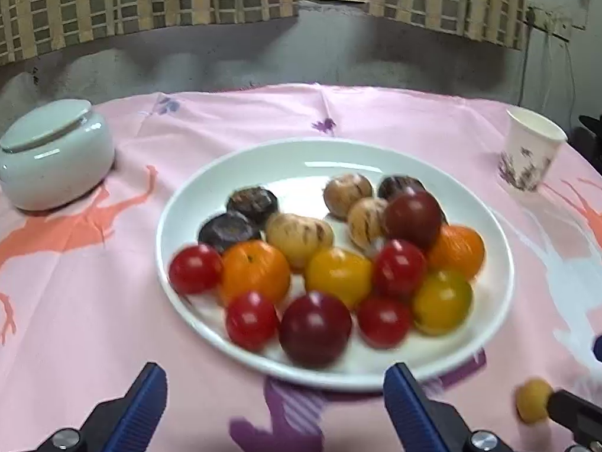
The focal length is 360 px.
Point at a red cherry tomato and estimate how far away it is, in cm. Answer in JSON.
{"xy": [196, 265], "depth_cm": 19.7}
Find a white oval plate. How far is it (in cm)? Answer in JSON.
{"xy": [298, 169], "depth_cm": 32.8}
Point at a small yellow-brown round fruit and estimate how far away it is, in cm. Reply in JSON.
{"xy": [531, 398], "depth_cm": 16.2}
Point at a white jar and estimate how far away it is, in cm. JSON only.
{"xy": [58, 150], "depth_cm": 28.8}
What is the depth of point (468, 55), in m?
0.817
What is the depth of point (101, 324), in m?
0.222
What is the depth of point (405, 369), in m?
0.107
